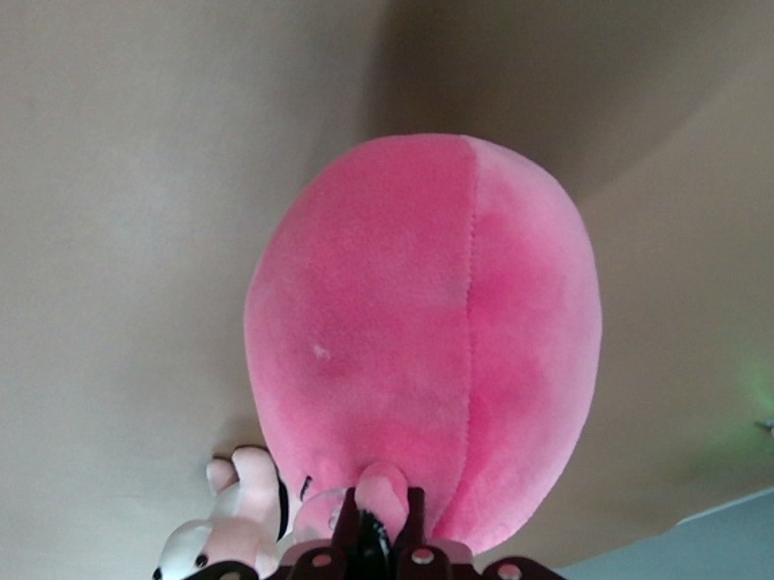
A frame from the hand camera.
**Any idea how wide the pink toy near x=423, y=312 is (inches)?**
4.7 inches

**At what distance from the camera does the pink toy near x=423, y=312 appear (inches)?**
6.0 inches

